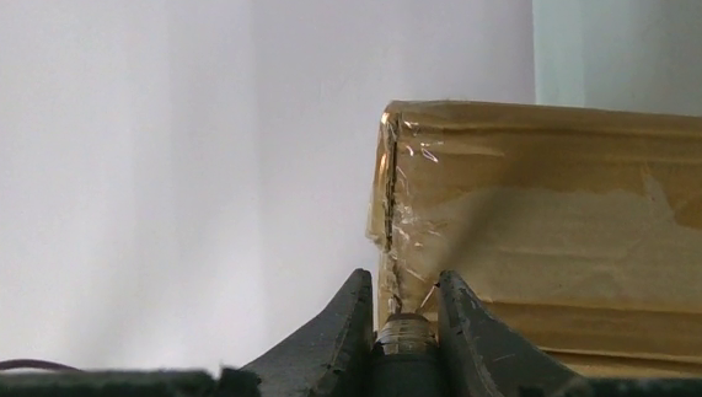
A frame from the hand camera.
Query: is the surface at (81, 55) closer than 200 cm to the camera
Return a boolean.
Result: true
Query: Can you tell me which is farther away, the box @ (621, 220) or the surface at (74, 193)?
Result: surface at (74, 193)
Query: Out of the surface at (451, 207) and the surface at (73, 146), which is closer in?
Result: surface at (451, 207)
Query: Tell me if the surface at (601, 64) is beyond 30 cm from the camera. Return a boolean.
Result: true
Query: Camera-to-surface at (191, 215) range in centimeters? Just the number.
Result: 88.8
